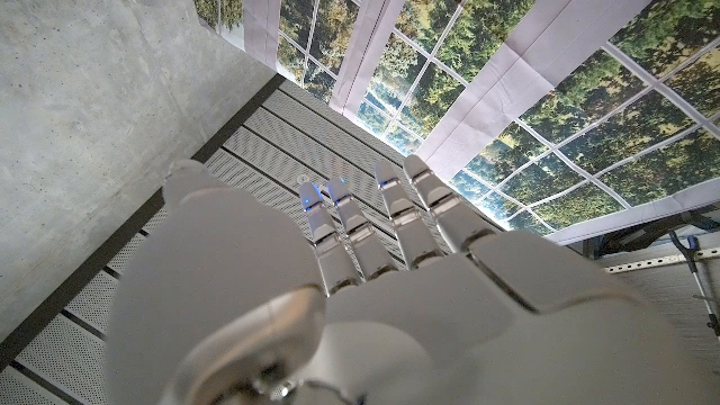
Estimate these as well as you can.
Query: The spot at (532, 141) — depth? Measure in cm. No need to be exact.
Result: approximately 67 centimeters
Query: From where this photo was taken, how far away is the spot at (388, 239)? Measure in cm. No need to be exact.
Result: approximately 158 centimeters
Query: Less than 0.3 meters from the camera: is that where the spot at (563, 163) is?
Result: no
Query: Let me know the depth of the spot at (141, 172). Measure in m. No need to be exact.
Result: approximately 1.21 meters
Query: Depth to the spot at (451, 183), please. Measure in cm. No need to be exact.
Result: approximately 88 centimeters
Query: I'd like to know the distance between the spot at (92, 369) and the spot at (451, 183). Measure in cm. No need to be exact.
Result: approximately 162 centimeters
